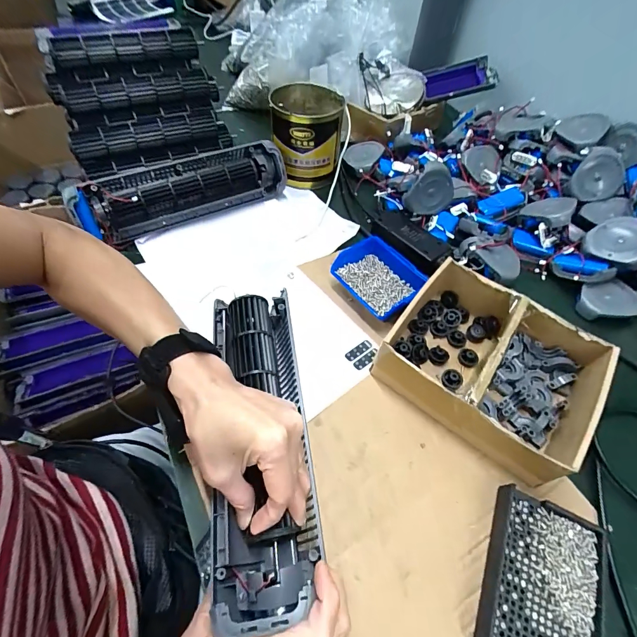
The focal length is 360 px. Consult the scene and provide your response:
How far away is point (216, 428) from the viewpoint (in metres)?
0.251

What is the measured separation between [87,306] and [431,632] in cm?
38.8

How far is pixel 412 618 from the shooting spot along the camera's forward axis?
290 mm

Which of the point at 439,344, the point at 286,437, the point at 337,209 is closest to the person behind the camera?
the point at 286,437

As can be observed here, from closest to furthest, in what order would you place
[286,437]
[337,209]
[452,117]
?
1. [286,437]
2. [337,209]
3. [452,117]

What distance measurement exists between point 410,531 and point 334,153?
20.77 inches

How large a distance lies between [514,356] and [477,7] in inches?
25.92

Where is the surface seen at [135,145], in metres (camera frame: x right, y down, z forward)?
(-0.284, -0.268, 0.552)

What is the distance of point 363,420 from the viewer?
0.385 meters

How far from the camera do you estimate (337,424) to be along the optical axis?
0.381 m

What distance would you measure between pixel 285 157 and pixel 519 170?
15.51 inches

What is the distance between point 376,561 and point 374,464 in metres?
0.081

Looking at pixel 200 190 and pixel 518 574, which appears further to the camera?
pixel 200 190

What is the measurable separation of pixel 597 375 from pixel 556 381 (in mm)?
41

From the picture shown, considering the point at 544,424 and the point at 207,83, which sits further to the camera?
the point at 207,83

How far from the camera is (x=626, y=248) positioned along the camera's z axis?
478 millimetres

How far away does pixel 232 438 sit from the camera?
0.246 meters

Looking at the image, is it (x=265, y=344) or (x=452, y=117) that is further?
(x=452, y=117)

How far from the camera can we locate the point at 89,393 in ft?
2.428

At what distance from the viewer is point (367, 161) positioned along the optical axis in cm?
60.8

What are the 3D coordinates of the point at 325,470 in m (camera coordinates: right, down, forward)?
(0.007, 0.150, 0.350)

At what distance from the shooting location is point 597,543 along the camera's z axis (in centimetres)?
31.7

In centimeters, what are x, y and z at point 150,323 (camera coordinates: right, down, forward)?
(-13.6, 0.4, 28.7)
